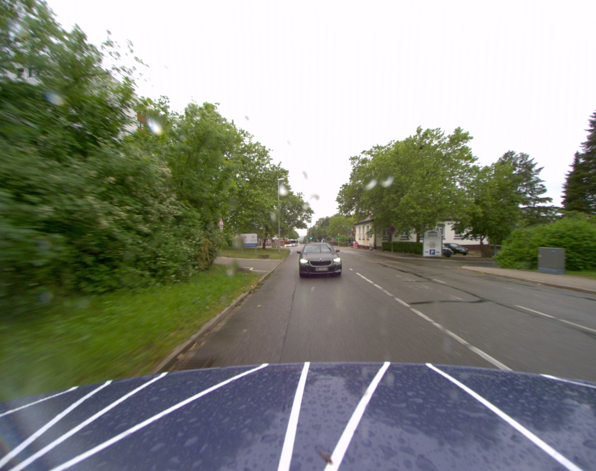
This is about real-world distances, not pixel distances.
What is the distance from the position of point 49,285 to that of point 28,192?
1605 mm

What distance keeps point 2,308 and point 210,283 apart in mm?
4529

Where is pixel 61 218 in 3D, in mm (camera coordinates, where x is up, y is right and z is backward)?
(282, -4153, -4373)

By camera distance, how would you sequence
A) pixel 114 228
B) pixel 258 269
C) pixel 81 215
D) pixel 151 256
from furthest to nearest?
pixel 258 269, pixel 151 256, pixel 114 228, pixel 81 215

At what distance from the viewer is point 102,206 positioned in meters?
5.98

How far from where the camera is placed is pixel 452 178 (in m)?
20.9

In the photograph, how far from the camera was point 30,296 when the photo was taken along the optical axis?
409 centimetres

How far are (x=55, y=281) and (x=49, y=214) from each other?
4.29 ft

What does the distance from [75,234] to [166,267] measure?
2.20 meters

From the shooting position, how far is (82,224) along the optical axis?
4796 mm

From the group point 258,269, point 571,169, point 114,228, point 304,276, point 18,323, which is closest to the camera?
point 18,323

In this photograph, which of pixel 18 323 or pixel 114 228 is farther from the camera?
pixel 114 228

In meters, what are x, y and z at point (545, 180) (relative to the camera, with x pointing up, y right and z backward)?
(8.76, 39.62, -36.36)

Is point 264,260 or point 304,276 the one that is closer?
point 304,276

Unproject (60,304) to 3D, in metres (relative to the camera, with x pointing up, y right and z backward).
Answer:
(-1.37, -4.71, -4.87)

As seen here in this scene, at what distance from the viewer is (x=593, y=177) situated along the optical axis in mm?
25548

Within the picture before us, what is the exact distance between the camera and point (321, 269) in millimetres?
10633

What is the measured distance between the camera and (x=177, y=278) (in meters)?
7.43

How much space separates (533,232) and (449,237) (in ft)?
96.8

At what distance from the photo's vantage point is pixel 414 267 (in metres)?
14.0

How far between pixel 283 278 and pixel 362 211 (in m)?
20.5

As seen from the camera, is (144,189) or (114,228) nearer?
(114,228)

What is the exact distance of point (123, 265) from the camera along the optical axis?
5.92 meters
